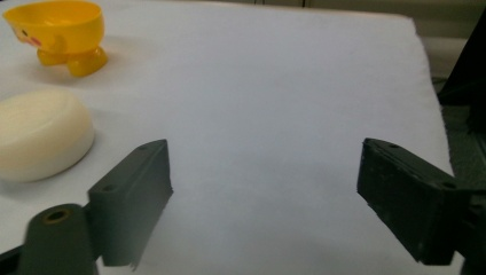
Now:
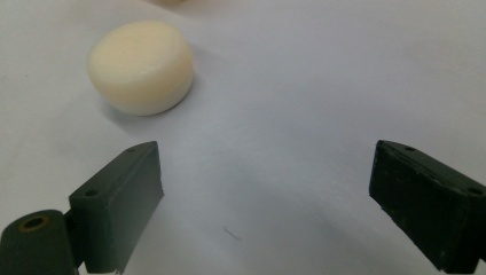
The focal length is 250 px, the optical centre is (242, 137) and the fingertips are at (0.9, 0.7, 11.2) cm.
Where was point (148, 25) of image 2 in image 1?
[38, 93]
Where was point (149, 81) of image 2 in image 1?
[40, 137]
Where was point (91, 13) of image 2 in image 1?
out of view
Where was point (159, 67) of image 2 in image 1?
[52, 123]
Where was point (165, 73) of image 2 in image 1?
[59, 129]
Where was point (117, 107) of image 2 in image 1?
[3, 173]
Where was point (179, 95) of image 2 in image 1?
[80, 152]
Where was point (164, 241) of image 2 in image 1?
out of view
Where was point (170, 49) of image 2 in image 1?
[63, 108]
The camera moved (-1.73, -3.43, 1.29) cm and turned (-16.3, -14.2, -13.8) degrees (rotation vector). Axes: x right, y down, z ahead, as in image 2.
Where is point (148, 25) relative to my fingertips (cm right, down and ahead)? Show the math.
Same point in image 1: (38, 93)
Lens distortion: small
Without the rotation = (38, 93) rotated by (16.3, 14.2, 13.8) degrees = (132, -13)
Parallax in y = -13 - 25 = -38 px
Pixels from centre = -13 - 137 = -150 px
Depth = (focal length × move down - pixels from centre × move ahead) / parallax = (250 × (-3.43) - (-150) × 1.29) / (-38) = (-857.5 - (-193.5)) / (-38) = -664 / (-38) = 17.5 cm
Right of the camera = (x - centre x) × depth / focal length = (148 - 242) × 17.5 / 250 = -6.6 cm
Down from the camera = (y - centre y) × depth / focal length = (25 - 137) × 17.5 / 250 = -7.8 cm
From the fingertips = (right, down, depth) - fingertips = (-6.6, -7.8, 17.5) - (0.9, 0.7, 11.2) = (-7.5, -8.5, 6.3) cm
Between the fingers? no
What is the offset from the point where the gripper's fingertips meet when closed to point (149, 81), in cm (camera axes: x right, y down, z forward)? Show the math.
Same point in image 1: (40, 137)
Lens distortion: small
Without the rotation = (40, 137) rotated by (16.3, 14.2, 13.8) degrees = (131, 32)
Parallax in y = 32 - 81 = -49 px
Pixels from centre = 32 - 137 = -105 px
Depth = (focal length × move down - pixels from centre × move ahead) / parallax = (250 × (-3.43) - (-105) × 1.29) / (-49) = (-857.5 - (-135.45)) / (-49) = -722.05 / (-49) = 14.7 cm
Right of the camera = (x - centre x) × depth / focal length = (149 - 242) × 14.7 / 250 = -5.5 cm
Down from the camera = (y - centre y) × depth / focal length = (81 - 137) × 14.7 / 250 = -3.3 cm
From the fingertips = (right, down, depth) - fingertips = (-5.5, -3.3, 14.7) - (0.9, 0.7, 11.2) = (-6.4, -4.0, 3.5) cm
Between the fingers? no
